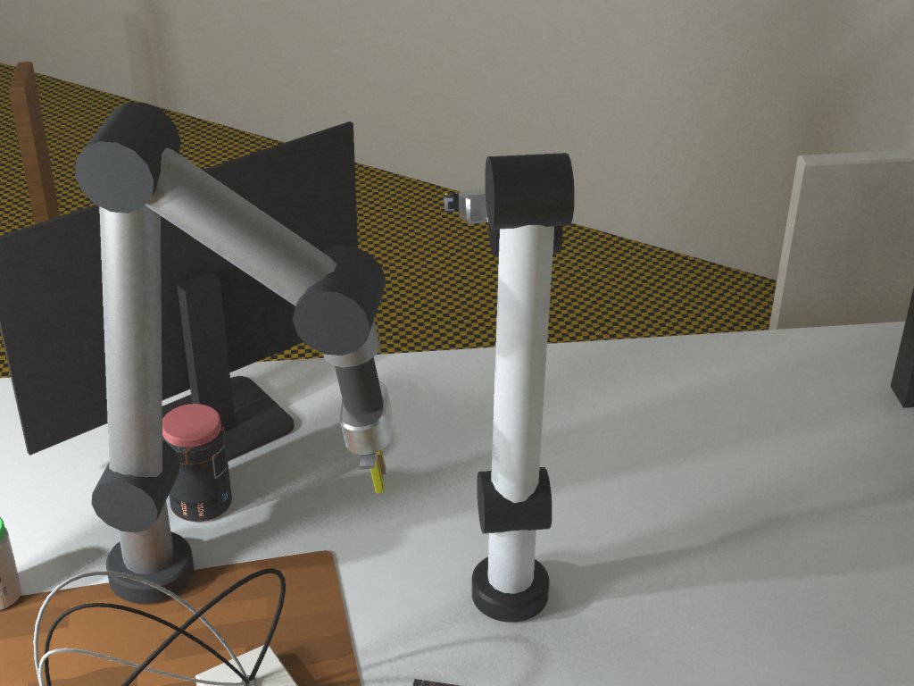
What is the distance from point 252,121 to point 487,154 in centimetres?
80.9

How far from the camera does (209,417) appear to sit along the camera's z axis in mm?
1955

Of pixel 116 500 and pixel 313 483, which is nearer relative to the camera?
pixel 116 500

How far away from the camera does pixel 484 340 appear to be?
3.426 metres

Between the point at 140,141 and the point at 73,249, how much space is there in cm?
42.0

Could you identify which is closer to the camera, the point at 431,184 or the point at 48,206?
the point at 48,206

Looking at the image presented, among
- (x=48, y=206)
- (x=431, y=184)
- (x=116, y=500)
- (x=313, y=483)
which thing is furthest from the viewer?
(x=431, y=184)

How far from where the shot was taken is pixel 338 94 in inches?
159.48

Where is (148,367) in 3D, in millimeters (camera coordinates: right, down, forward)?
(-366, 29, 1677)

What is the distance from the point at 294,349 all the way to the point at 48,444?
4.646ft

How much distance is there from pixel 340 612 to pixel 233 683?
20.5 centimetres

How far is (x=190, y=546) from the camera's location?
6.453 ft

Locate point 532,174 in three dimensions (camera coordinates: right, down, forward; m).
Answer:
(0.079, -0.177, 1.484)

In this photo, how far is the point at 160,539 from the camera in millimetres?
1849

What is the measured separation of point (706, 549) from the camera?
1969mm

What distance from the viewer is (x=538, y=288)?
1.566m

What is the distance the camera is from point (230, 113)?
4.298m

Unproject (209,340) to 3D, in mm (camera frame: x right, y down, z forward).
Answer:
(-359, -3, 2049)

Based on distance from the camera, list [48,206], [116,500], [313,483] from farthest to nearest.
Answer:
1. [48,206]
2. [313,483]
3. [116,500]

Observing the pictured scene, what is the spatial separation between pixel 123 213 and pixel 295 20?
2569mm

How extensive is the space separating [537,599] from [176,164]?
74.2 centimetres

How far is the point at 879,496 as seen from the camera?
2063mm

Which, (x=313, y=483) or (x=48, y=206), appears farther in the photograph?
(x=48, y=206)
